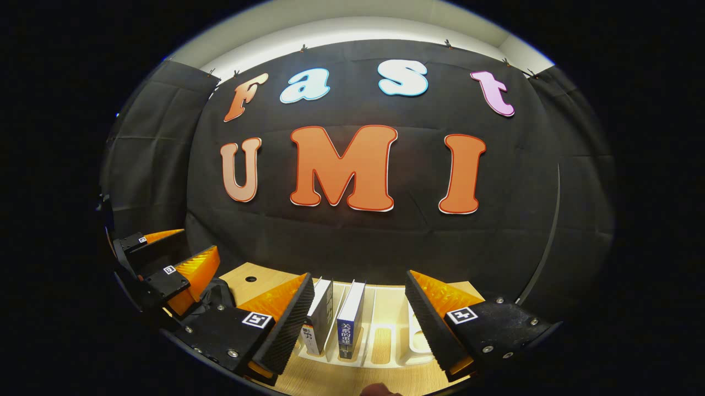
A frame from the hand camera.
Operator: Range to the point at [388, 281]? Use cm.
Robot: About 68.8 centimeters
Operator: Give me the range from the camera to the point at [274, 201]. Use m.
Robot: About 0.667 meters
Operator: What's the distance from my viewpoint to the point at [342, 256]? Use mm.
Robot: About 681 millimeters
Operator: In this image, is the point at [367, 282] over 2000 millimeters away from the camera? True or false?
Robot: False
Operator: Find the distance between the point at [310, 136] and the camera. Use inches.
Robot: About 22.6 inches
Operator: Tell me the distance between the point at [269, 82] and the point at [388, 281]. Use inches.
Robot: About 46.8 inches
